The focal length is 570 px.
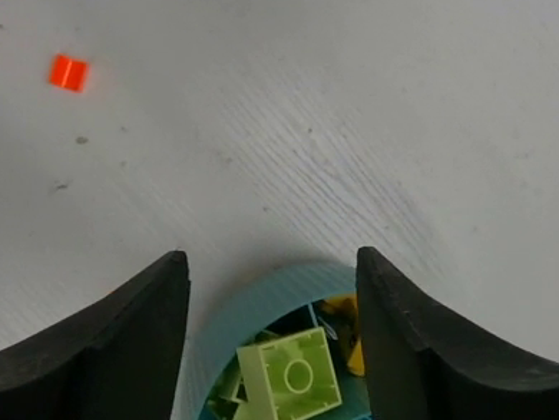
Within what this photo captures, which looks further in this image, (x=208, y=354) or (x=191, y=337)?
(x=191, y=337)

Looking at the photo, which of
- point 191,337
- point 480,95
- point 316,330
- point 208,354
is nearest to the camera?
point 316,330

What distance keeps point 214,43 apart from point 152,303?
9.09 inches

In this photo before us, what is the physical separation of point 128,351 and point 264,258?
235mm

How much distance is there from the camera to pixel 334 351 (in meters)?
0.260

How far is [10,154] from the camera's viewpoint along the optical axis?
29.6 cm

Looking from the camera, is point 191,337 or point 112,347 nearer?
point 112,347

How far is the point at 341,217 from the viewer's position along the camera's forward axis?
1.107ft

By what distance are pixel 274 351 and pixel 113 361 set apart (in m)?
0.141

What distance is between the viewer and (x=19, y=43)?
0.959 feet

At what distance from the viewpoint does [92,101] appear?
0.992 feet

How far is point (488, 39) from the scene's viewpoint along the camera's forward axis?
0.347m

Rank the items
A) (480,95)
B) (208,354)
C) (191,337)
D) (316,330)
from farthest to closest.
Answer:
(480,95) → (191,337) → (208,354) → (316,330)

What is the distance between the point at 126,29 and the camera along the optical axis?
0.993ft

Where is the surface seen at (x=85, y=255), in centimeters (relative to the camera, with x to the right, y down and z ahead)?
(-10.5, 2.5, 30.9)

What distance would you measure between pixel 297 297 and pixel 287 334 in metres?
0.019

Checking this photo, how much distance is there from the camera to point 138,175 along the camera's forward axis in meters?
0.311

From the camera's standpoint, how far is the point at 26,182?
0.982 feet

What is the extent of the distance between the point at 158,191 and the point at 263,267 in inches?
2.89

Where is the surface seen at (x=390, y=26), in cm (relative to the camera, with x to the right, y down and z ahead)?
(6.6, -11.0, 33.3)

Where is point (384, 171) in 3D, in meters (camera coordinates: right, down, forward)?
(0.064, -0.023, 0.341)

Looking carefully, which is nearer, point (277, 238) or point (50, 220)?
point (50, 220)

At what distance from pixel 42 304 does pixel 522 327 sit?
11.60 inches
